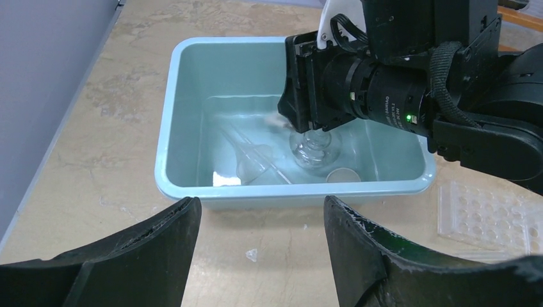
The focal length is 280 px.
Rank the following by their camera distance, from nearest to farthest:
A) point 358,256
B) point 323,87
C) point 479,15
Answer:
point 358,256
point 479,15
point 323,87

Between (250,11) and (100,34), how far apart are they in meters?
0.316

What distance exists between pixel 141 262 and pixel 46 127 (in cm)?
51.4

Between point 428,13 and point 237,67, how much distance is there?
27.1 cm

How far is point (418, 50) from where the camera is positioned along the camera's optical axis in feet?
0.561

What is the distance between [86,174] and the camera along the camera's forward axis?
0.418m

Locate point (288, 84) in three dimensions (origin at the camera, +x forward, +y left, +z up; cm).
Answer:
(30.9, -1.5, 8.0)

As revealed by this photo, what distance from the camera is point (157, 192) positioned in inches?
16.16

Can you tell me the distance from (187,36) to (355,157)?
0.403m

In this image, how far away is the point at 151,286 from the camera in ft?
0.289

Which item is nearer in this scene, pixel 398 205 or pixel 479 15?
pixel 479 15

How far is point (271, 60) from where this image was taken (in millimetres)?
377

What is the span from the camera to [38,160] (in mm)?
444

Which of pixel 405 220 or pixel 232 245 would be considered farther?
pixel 405 220

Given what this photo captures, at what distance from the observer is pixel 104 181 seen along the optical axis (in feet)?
1.359

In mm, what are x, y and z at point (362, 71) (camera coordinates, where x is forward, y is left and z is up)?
(225, -71, 70)

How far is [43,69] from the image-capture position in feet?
1.463
